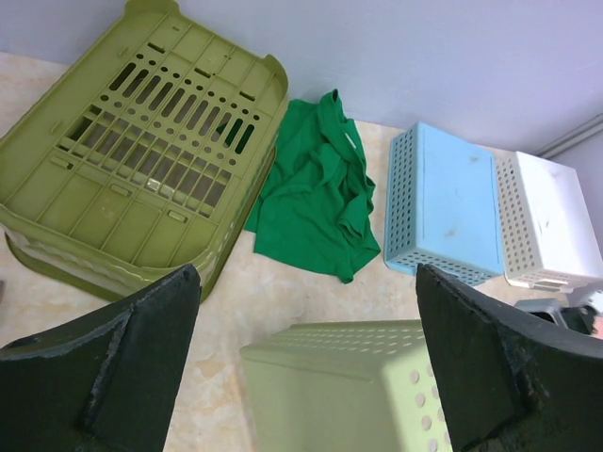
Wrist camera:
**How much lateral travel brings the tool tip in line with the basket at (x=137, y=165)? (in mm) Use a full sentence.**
The horizontal offset in the image from the tool tip to the basket at (x=137, y=165) is 188 mm left.

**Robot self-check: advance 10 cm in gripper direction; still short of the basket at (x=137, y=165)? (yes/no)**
Yes.

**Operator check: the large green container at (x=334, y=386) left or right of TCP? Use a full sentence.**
To center on the large green container at (x=334, y=386), the arm must translate right.

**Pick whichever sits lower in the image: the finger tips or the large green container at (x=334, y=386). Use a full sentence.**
The large green container at (x=334, y=386) is lower in the image.

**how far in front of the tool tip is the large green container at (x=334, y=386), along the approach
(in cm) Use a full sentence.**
Projected onto the approach axis, the distance from the fingertips to the large green container at (x=334, y=386) comes to 1.9 cm.

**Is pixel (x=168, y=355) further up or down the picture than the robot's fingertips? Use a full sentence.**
Pixel (x=168, y=355) is further down in the picture.

